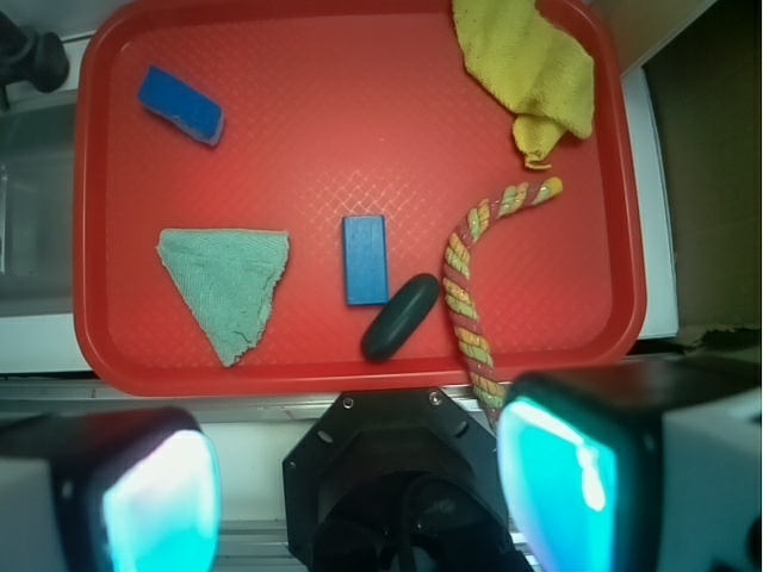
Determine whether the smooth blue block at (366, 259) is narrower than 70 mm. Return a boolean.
true
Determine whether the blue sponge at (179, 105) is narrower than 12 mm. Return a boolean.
false
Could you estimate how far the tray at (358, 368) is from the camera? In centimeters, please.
Roughly 27.5 cm from the viewpoint.
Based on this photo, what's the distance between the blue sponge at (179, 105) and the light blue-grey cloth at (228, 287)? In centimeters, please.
Around 13.7 cm, point to point.
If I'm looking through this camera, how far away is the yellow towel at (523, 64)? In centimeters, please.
29.1 cm, roughly.
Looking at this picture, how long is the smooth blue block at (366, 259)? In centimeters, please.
Maybe 6.4 cm.
